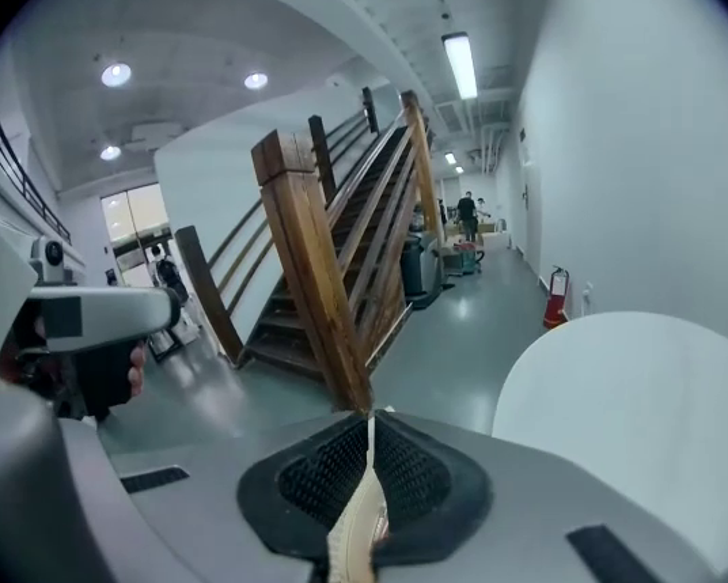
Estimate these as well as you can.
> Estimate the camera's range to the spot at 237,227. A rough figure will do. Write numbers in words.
One hundred eighty-five centimetres
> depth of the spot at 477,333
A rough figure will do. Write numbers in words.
One hundred fifty centimetres
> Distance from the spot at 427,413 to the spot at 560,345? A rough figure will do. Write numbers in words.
Ninety-six centimetres
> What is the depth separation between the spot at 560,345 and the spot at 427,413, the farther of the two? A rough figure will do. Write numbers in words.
Seventy-six centimetres
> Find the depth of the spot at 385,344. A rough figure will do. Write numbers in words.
One hundred fifty-five centimetres
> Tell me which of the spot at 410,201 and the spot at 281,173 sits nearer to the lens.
The spot at 281,173
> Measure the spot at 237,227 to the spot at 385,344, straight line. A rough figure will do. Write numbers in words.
One hundred seventy-eight centimetres
